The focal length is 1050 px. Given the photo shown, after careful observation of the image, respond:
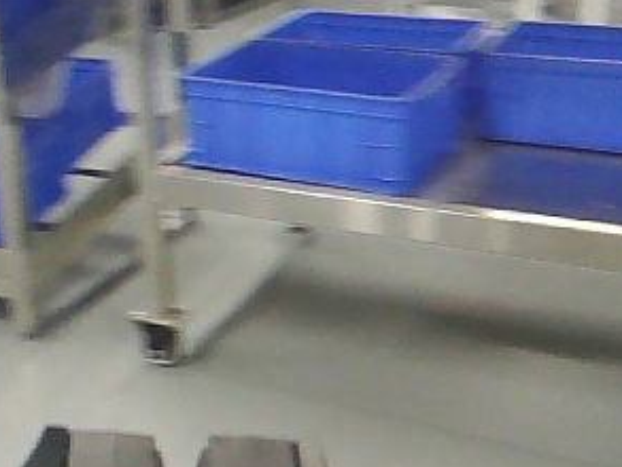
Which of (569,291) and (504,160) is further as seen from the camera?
(569,291)

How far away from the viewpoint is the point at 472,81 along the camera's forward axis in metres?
1.890

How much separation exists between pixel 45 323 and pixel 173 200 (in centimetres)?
46.5

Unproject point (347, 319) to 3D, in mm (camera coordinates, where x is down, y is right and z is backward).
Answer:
(167, 70, -2070)

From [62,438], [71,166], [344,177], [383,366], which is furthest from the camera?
[71,166]

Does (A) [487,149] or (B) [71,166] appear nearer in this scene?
(A) [487,149]

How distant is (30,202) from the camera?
6.645 feet

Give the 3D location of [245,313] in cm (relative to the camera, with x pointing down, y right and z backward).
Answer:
(15.8, -12.8, -209.2)

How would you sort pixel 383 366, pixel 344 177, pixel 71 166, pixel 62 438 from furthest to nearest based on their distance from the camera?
pixel 71 166 > pixel 383 366 > pixel 344 177 > pixel 62 438

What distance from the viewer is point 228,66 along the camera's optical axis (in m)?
1.901

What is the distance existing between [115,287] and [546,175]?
911 millimetres

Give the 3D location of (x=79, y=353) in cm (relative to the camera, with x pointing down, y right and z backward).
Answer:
(22.5, -43.1, -193.6)

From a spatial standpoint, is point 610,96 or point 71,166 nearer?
point 610,96

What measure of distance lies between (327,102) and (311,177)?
5.04 inches

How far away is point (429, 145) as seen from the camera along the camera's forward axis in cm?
174.8

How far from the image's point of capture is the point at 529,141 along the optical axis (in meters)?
1.910

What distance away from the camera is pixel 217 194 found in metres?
1.735

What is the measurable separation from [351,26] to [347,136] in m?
0.508

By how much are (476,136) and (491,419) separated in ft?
1.629

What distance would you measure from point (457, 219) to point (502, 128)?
374 mm

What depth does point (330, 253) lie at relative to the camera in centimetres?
235.7

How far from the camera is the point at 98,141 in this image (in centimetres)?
229.7

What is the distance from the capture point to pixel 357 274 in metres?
2.254
